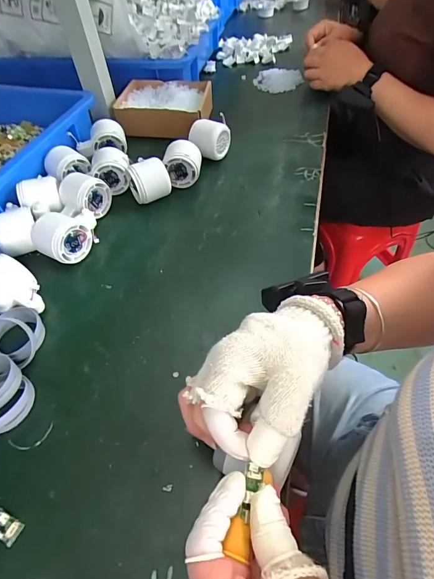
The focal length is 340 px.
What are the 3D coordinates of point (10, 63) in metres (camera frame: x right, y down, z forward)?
(-0.467, -0.513, 0.776)

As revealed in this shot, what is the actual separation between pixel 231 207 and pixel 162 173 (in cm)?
11.7

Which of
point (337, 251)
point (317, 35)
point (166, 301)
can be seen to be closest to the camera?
point (166, 301)

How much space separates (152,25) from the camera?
0.71 m

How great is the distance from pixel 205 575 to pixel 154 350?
230 millimetres

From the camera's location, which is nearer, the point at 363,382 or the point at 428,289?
the point at 428,289

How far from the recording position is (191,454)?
0.31 m

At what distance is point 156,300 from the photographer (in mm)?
423

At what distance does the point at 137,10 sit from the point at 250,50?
16.37 inches

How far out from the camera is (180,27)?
748mm

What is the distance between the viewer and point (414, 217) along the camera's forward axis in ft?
2.84

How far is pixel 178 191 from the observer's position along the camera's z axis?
1.835 feet

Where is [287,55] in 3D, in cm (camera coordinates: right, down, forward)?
(21.1, -69.7, 100.9)

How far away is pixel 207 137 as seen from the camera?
1.905ft

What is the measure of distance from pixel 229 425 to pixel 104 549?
0.15m

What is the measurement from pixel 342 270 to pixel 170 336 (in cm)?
76.9

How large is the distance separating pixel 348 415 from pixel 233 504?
1.019ft

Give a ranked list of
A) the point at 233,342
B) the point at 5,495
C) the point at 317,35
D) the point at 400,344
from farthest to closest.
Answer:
1. the point at 317,35
2. the point at 400,344
3. the point at 5,495
4. the point at 233,342

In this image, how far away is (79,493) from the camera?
29.9cm

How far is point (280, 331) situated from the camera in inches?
9.97

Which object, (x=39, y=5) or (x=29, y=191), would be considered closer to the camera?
(x=29, y=191)

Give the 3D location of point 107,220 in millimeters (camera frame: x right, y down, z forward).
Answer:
(-170, -107, 531)

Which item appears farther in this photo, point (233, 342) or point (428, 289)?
point (428, 289)
